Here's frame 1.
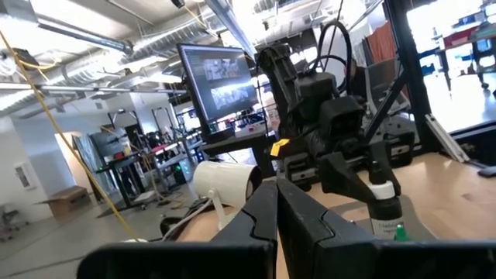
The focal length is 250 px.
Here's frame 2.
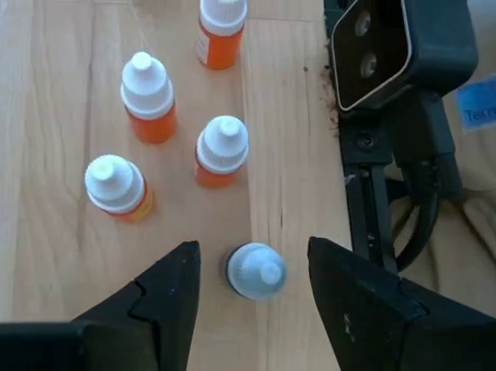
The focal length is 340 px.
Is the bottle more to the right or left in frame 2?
Left
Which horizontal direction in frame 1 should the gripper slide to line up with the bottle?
Right
